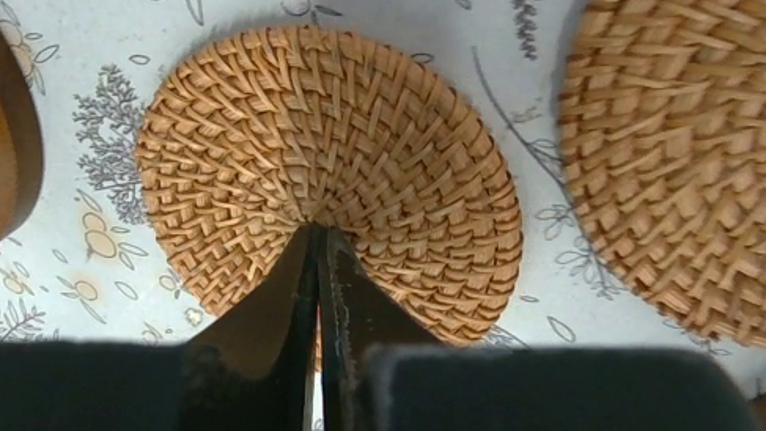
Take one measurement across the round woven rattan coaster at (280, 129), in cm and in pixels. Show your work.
True span: about 9.3 cm
Edge pixels: (138, 155), (517, 201)
Apparent span = sqrt((517 - 138)^2 + (201 - 155)^2) = 382 px
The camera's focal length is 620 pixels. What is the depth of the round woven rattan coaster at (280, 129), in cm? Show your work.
Depth = focal length * true span / apparent span = 620 * 9.3 / 382 = 15.1 cm
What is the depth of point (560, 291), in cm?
14.3
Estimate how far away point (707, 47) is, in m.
0.107
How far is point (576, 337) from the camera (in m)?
0.148
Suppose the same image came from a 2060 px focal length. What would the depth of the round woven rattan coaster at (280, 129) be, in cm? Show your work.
Depth = focal length * true span / apparent span = 2060 * 9.3 / 382 = 50.2 cm
